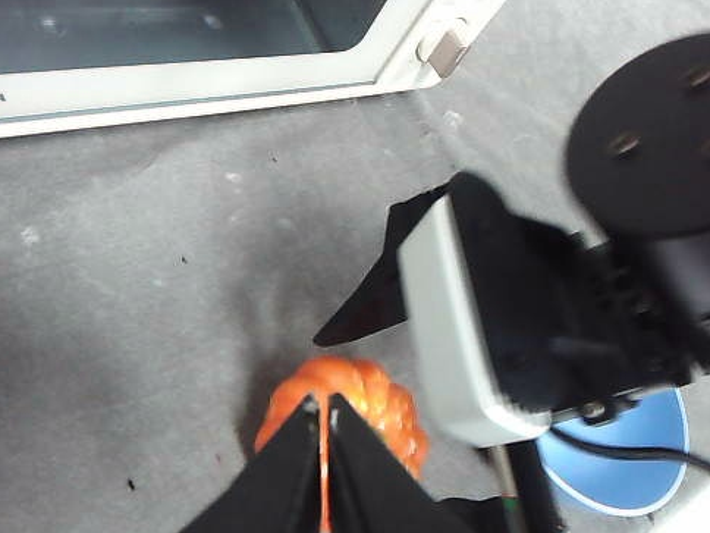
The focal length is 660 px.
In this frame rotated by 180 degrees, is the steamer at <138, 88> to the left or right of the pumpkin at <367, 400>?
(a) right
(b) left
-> a
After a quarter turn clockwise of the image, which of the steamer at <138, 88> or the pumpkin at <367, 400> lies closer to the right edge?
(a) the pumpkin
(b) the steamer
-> b
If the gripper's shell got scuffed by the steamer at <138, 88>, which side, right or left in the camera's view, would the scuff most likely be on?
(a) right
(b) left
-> b
